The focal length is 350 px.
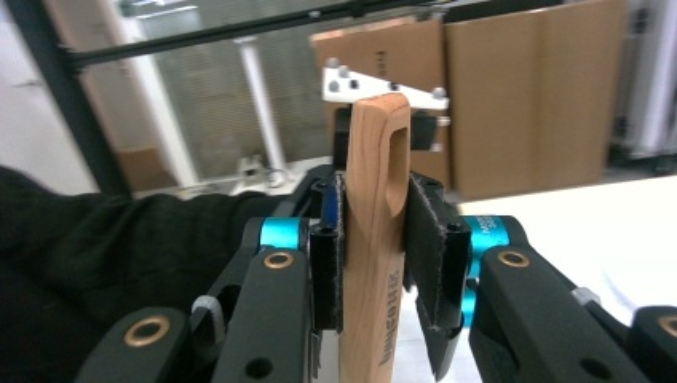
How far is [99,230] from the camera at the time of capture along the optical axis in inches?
13.27

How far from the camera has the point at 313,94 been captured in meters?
2.397

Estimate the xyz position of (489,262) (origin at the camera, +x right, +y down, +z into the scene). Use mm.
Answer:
(31, 15, 70)

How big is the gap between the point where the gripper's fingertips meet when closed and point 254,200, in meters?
0.255

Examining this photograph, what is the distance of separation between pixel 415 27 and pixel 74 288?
1616 millimetres

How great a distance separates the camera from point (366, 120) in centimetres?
9.2

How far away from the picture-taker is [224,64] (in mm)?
2314

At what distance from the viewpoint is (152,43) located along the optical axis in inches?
38.40

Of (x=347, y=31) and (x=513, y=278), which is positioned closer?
(x=513, y=278)

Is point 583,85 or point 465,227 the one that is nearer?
point 465,227

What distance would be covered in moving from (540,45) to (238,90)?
1.794 meters

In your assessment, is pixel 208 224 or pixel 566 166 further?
pixel 566 166

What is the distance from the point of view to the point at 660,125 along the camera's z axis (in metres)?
1.615

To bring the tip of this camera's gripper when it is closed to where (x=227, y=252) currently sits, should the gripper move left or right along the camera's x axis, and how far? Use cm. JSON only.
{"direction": "left", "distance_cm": 11.5}

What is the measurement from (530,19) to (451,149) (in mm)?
638

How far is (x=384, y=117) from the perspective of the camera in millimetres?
90

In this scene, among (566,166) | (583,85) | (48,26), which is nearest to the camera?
(48,26)

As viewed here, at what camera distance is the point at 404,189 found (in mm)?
105

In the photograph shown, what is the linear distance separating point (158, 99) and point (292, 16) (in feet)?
6.050

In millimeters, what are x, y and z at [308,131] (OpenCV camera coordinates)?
(-211, -427, 2503)

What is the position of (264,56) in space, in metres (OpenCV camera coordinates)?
(-0.491, -0.891, 2.295)

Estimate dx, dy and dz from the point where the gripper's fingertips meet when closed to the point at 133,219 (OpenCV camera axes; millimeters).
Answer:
(-213, 22, 232)

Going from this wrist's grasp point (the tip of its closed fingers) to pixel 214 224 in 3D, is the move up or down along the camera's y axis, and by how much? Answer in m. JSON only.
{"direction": "down", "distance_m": 0.026}

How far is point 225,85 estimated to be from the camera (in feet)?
7.773

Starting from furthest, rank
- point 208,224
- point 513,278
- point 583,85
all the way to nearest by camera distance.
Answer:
point 583,85 > point 208,224 > point 513,278

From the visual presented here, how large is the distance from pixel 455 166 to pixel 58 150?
7.362 ft

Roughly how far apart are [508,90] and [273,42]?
1.472 meters
